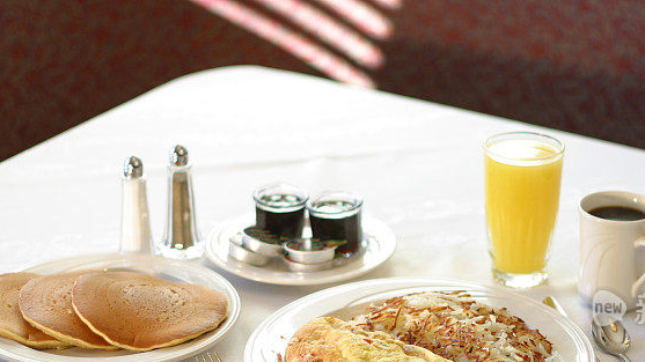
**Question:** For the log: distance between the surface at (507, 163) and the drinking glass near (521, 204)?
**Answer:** 0.04 m

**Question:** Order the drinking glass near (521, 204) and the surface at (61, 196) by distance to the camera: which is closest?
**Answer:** The drinking glass near (521, 204)

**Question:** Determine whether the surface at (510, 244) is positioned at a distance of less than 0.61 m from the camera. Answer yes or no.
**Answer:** No

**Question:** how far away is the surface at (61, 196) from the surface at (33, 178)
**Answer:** 0.06 m

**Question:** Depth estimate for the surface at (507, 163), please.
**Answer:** 1.25 m

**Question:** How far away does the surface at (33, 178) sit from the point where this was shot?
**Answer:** 1.47 m

